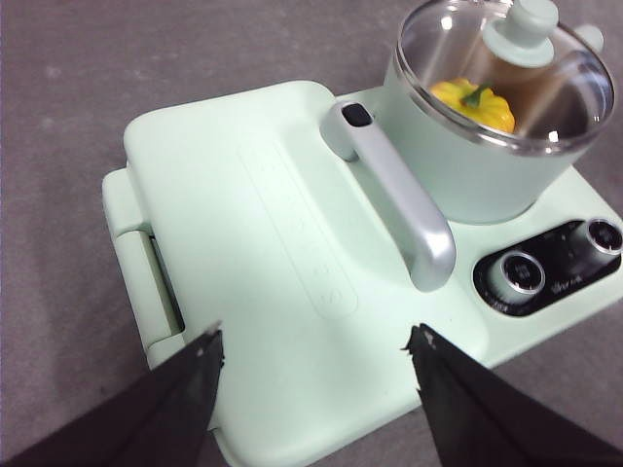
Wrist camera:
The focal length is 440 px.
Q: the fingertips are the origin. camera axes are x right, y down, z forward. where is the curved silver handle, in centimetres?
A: (4.6, -4.7, 13.9)
